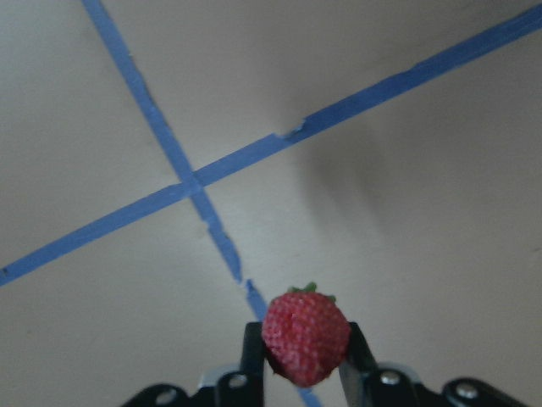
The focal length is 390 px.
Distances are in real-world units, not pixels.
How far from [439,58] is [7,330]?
1.000ft

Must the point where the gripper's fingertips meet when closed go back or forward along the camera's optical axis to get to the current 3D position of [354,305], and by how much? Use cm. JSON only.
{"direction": "forward", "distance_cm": 6.5}

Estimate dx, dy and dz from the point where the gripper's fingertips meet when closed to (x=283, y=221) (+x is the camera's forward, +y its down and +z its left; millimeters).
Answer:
(56, -48, 6)

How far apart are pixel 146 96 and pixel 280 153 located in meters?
0.076

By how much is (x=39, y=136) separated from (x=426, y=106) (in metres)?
0.207

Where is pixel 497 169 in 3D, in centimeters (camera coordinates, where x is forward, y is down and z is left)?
(19.6, -1.8, -11.3)

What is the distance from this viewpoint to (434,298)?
21.8cm

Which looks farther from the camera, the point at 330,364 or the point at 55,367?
the point at 55,367

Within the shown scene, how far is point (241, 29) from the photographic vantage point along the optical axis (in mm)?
192

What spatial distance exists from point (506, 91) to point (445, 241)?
7.9cm

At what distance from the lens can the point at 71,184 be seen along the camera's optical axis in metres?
0.224

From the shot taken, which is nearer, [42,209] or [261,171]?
[261,171]

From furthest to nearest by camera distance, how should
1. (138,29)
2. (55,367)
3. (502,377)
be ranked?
(55,367), (502,377), (138,29)

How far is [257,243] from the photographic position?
0.725ft

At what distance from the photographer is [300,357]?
125 mm

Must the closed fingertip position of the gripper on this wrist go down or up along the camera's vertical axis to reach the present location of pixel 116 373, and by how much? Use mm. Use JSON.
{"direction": "down", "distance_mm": 53}

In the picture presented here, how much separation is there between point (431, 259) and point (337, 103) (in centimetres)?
9.8

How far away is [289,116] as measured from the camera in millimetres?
200

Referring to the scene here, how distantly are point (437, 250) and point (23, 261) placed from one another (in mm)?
244

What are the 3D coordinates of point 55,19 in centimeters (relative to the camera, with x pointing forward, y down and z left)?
(20.0, -9.4, 11.1)

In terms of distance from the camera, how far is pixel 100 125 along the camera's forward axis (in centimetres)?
21.3

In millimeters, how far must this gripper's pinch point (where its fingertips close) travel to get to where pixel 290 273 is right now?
66

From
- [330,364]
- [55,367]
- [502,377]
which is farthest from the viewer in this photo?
[55,367]

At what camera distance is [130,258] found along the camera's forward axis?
23.3 centimetres

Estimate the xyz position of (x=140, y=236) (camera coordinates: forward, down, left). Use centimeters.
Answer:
(22.8, 1.9, 7.7)

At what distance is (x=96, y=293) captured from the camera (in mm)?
242
